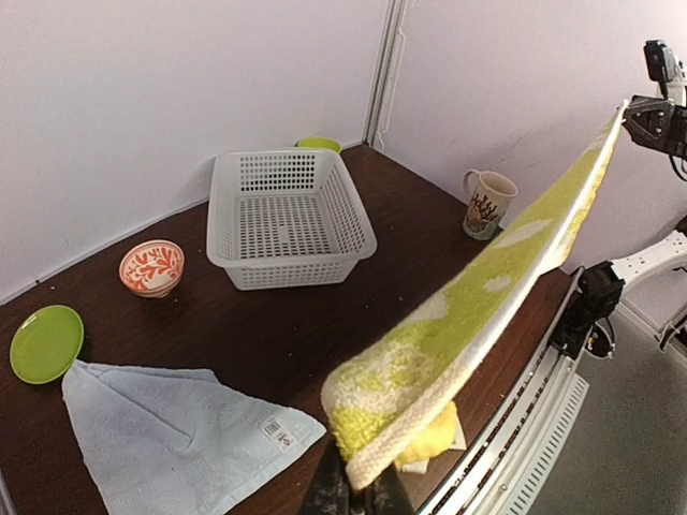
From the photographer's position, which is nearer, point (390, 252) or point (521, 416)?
point (521, 416)

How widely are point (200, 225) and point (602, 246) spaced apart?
0.918 meters

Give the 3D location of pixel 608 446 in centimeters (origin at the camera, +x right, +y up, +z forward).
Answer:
(43.6, -30.5, 45.8)

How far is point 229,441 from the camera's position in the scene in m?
0.390

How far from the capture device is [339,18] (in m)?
0.734

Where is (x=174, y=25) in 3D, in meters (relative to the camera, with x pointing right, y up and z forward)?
(-0.316, 0.431, 0.488)

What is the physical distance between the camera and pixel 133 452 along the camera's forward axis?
0.356m

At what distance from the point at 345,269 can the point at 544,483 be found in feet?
1.531

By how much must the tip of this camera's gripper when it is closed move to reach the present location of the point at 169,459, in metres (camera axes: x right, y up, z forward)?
(-0.226, -0.181, 0.268)

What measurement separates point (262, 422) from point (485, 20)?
0.926 meters

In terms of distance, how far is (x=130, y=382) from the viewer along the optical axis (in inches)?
16.42

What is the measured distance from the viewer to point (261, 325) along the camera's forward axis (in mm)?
554

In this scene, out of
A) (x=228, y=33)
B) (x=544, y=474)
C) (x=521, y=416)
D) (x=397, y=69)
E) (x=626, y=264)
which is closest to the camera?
(x=544, y=474)

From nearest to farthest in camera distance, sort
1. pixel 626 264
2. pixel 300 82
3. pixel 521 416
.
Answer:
pixel 521 416, pixel 626 264, pixel 300 82

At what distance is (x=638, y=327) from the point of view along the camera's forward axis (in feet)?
2.198

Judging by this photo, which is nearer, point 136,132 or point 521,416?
point 521,416

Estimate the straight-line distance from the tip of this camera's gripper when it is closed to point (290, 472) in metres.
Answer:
0.381

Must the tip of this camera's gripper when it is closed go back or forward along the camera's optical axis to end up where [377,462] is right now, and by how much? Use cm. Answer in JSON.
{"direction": "back", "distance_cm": 2.0}

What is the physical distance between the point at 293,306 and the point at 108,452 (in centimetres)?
36.5

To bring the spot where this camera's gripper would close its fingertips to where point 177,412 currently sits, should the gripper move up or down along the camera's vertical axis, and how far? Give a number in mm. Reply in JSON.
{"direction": "down", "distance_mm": 128}

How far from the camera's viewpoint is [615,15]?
470mm

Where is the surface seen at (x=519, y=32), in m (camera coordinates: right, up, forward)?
(0.377, 0.533, 0.640)

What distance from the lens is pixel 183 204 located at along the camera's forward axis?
738 mm

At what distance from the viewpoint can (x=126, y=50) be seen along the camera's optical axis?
1.493 ft

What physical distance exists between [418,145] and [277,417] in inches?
33.03

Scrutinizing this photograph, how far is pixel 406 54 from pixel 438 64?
10.9cm

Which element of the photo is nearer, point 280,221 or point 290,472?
point 290,472
